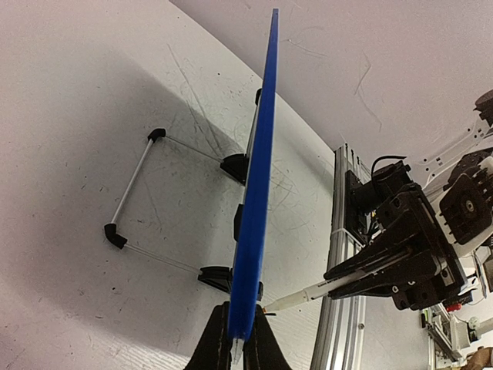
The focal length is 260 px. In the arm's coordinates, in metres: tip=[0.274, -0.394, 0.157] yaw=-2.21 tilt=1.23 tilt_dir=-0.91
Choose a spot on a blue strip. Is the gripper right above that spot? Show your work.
Blue strip: pixel (247, 271)
Going straight down, the gripper lands at: (131, 331)
Offset right in the image: about -0.027 m (measured in the arm's xy plane; from this camera angle, the point appears right of the landing spot)
Offset up in the image: about 0.001 m
Image right, in the arm's axes = (cos(yaw), sin(yaw)) = (cos(-2.21), sin(-2.21)) = (-0.597, -0.803)
Image up, in the arm's axes = (-sin(yaw), cos(yaw)) = (0.803, -0.597)
Move = offset right * image right + offset up * image up = -0.027 * (-0.597, -0.803) + 0.001 * (0.803, -0.597) = (0.017, 0.021) m
Goal = tip + move = (0.274, -0.394) + (0.017, 0.021) = (0.291, -0.373) m
Distance to move = sqrt(0.017^2 + 0.021^2) = 0.027 m
Lined up (within 0.02 m)? 0.027 >= 0.02, so no
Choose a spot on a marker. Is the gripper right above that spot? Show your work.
Marker: pixel (317, 290)
Going straight down, the gripper lands at: (131, 331)
Offset right in the image: about 0.085 m
Offset up in the image: about 0.027 m
Image right, in the arm's axes = (cos(yaw), sin(yaw)) = (cos(-2.21), sin(-2.21)) = (-0.597, -0.803)
Image up, in the arm's axes = (-sin(yaw), cos(yaw)) = (0.803, -0.597)
Move = offset right * image right + offset up * image up = 0.085 * (-0.597, -0.803) + 0.027 * (0.803, -0.597) = (-0.029, -0.084) m
Goal = tip + move = (0.274, -0.394) + (-0.029, -0.084) = (0.245, -0.478) m
Distance to move = sqrt((-0.029)^2 + (-0.084)^2) = 0.089 m
Lined up (within 0.02 m)? 0.089 >= 0.02, so no
